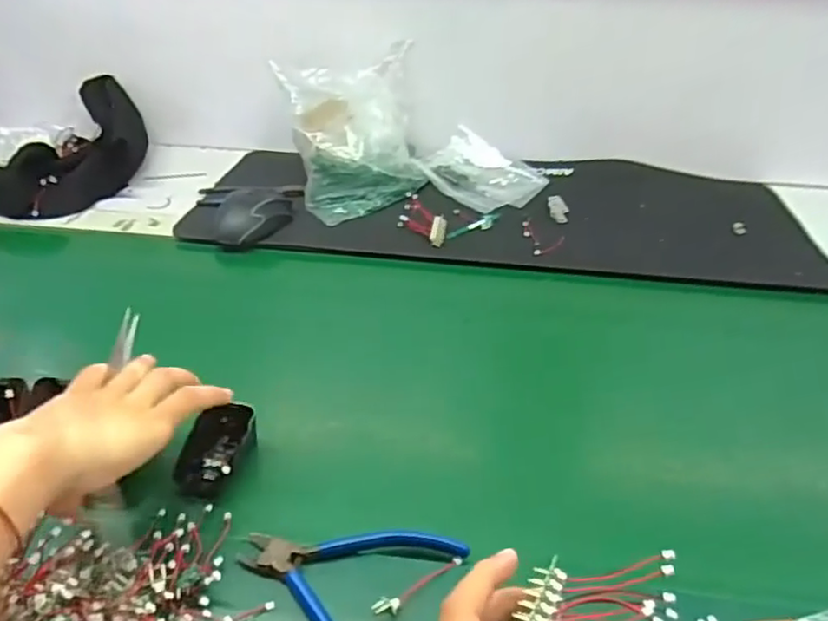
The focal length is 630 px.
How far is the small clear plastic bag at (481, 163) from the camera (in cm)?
90.1
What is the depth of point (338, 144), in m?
0.791
